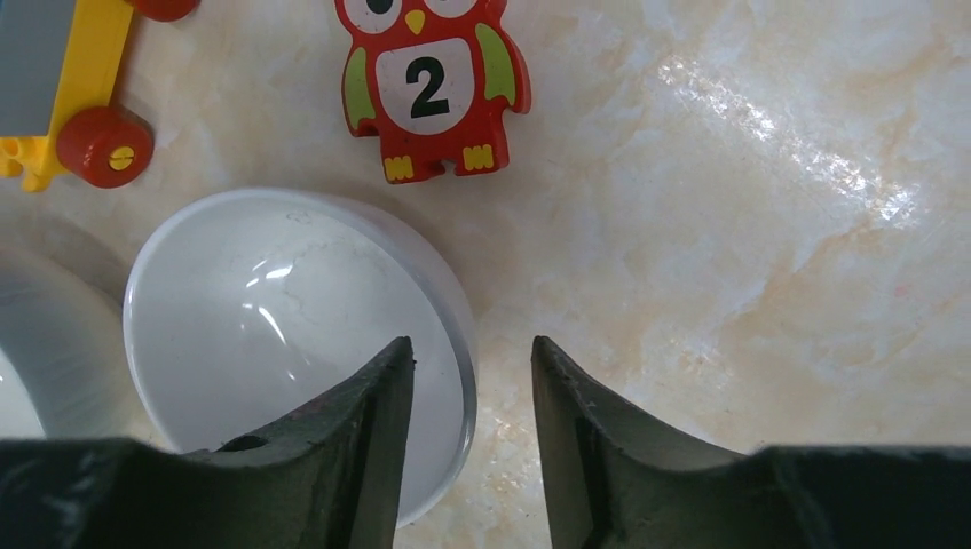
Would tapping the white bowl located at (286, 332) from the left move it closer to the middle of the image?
Yes.
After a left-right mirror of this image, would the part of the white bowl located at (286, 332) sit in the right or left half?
Right.
